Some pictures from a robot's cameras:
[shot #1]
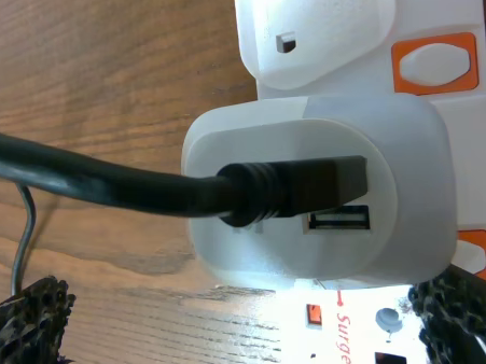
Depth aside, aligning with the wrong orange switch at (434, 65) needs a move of 5.6 centimeters to the right and 5.8 centimeters up.
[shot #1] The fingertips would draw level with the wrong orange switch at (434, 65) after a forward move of 2.6 centimeters.
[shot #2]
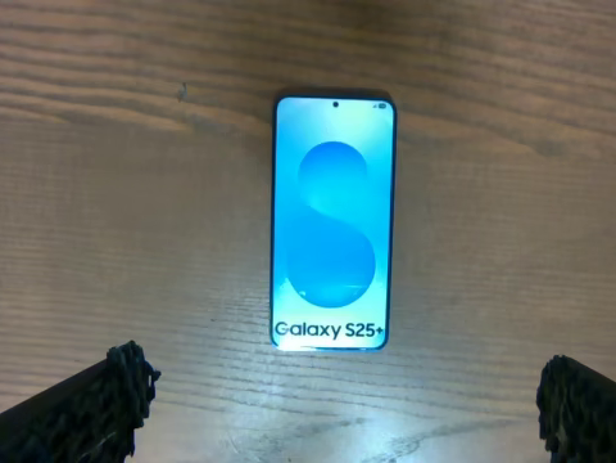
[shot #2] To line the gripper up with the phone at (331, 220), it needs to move 0.8 centimeters to the left.
